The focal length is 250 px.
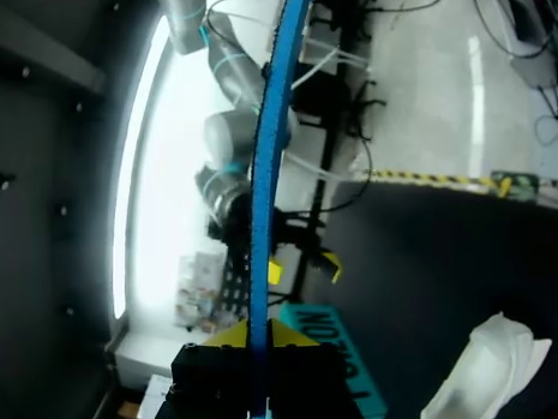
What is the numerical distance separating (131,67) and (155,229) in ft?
7.04

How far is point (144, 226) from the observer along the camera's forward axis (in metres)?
2.93

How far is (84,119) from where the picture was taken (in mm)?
2367

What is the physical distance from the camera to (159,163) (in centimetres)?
285.1

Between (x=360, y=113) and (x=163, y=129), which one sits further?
(x=163, y=129)

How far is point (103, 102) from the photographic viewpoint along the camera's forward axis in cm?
241.6

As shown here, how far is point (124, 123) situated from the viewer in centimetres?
237.3

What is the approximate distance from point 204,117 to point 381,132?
6.593 ft

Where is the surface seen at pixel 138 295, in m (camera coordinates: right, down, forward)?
(-2.009, 1.228, 3.085)

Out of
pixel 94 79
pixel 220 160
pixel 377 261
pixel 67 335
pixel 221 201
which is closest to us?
pixel 221 201

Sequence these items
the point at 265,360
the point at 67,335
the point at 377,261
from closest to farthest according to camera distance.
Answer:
the point at 265,360 → the point at 377,261 → the point at 67,335

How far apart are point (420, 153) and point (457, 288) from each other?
1472 millimetres

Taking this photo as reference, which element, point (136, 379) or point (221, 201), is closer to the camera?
point (221, 201)

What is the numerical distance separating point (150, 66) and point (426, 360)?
340.3 cm

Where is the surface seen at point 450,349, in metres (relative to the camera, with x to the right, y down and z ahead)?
(0.260, 0.201, 0.269)

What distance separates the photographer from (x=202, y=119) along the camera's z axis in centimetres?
284.4

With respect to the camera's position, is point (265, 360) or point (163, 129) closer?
point (265, 360)

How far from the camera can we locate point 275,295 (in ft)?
10.98

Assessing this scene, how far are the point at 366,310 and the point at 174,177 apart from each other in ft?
9.36

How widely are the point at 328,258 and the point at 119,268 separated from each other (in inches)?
126.95

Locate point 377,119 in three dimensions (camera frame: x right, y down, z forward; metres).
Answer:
(0.920, -0.842, 2.133)

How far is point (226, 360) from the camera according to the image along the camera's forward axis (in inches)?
3.10

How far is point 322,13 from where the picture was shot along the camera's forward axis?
248.6 cm
